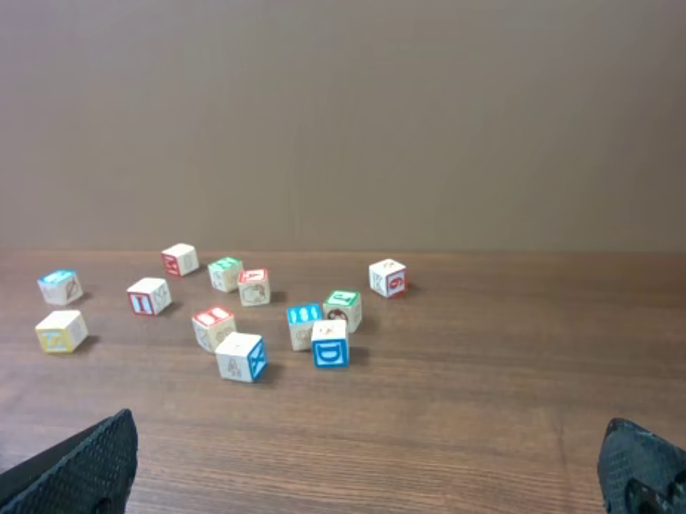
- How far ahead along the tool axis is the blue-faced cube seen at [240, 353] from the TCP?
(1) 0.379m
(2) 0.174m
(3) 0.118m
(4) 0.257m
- (4) 0.257m
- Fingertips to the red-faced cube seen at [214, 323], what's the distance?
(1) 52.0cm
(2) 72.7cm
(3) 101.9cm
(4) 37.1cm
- (4) 37.1cm
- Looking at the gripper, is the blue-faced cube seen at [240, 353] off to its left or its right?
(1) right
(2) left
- (2) left
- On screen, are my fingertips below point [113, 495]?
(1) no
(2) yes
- (1) no
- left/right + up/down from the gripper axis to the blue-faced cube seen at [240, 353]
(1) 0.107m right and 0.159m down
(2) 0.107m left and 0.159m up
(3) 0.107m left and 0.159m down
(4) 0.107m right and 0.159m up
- (3) 0.107m left and 0.159m down
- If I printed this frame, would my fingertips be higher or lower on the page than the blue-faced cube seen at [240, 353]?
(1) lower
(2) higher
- (1) lower
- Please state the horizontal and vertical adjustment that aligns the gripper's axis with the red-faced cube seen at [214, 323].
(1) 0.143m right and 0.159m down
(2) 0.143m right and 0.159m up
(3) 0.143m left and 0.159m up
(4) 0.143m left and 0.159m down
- (4) 0.143m left and 0.159m down
